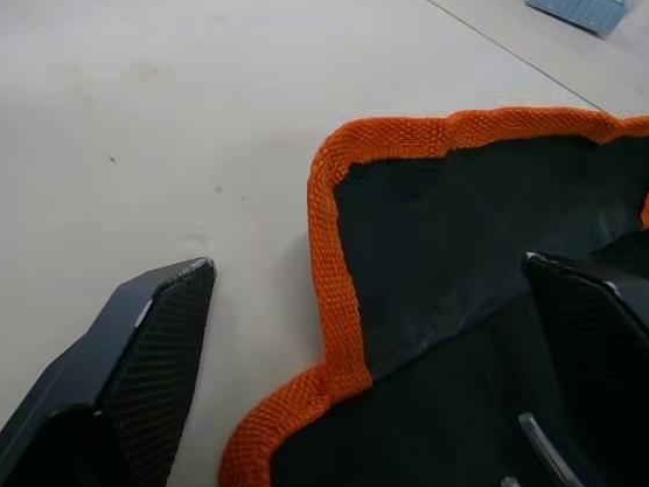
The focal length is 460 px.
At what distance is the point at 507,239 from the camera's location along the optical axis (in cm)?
12.6

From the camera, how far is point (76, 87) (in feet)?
0.425

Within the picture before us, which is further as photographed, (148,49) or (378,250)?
(148,49)

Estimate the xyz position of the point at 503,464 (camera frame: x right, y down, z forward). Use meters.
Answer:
(0.037, 0.045, 0.093)

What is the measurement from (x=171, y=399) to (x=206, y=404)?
0.041 feet

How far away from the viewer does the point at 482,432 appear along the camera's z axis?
0.314 ft

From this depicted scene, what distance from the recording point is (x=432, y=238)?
11.7 cm

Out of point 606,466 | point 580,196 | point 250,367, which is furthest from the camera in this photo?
point 580,196

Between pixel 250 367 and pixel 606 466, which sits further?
pixel 250 367

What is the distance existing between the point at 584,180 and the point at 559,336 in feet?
0.250

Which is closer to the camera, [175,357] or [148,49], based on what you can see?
[175,357]

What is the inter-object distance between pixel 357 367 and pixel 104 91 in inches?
4.16

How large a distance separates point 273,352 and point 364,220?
3.8 centimetres

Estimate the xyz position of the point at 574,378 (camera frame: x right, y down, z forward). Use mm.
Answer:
(46, 25, 83)

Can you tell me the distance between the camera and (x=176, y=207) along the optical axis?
113mm

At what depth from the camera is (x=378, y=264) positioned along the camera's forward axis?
10.9 centimetres

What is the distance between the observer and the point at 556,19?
334 millimetres

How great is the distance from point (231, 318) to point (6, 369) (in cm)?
4.2

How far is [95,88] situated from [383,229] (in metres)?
0.093

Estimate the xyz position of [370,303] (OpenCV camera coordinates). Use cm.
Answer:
(1.0, 1.3, 10.3)

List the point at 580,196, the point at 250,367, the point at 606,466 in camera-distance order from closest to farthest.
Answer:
the point at 606,466 < the point at 250,367 < the point at 580,196

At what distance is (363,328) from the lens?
99 millimetres

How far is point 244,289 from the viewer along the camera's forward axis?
107 mm
